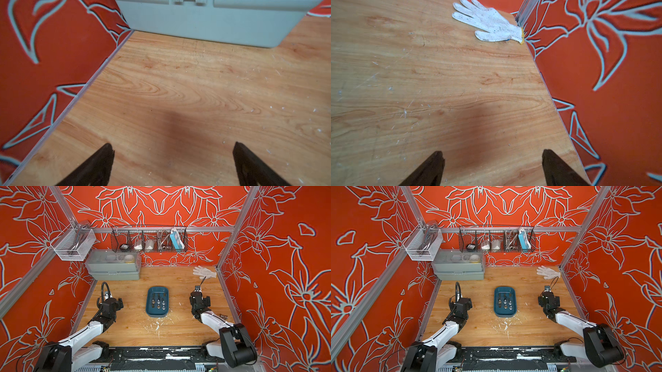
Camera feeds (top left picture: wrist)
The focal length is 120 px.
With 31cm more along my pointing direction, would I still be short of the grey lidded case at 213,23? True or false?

False.

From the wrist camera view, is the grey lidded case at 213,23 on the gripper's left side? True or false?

False.

